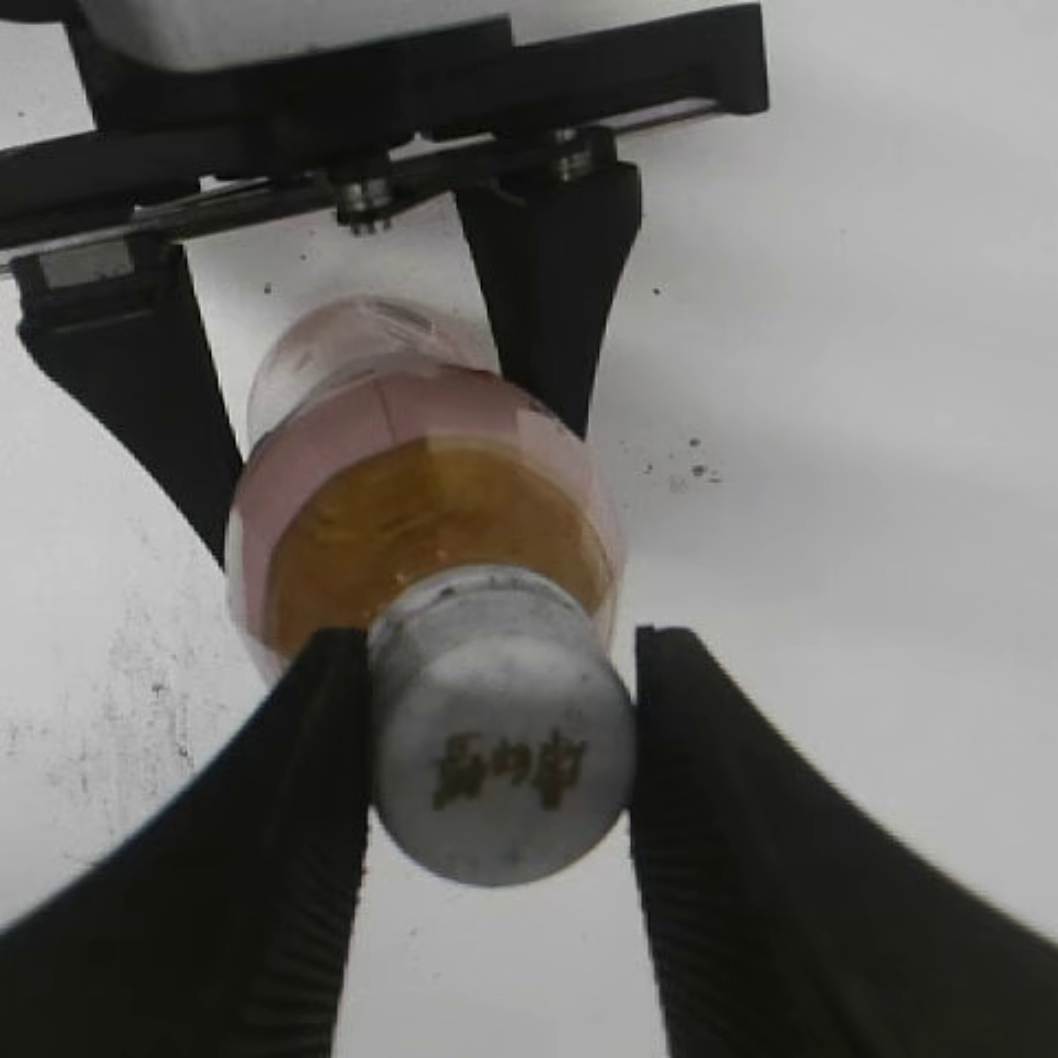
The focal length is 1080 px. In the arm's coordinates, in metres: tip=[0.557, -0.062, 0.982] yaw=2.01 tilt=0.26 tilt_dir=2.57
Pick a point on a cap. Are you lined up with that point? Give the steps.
Cap: pixel (505, 757)
Spot straight below the gripper: (506, 714)
Gap right in the picture ~ -0.002 m
Gap up in the picture ~ 0.000 m
Picture right, in the arm's axes = (cos(yaw), sin(yaw)) = (cos(2.01), sin(2.01)) = (-0.425, 0.905)
Picture up, in the arm's axes = (-sin(yaw), cos(yaw)) = (-0.905, -0.425)
Move = gap right * picture right + gap up * picture up = -0.002 * (-0.425, 0.905) + 0.000 * (-0.905, -0.425) = (0.001, -0.002) m
Goal = tip + move = (0.557, -0.062) + (0.001, -0.002) = (0.558, -0.064) m
Distance to move = sqrt(0.001**2 + (-0.002)**2) = 0.002 m
Lined up (within 0.02 m)? 0.002 < 0.02, so yes
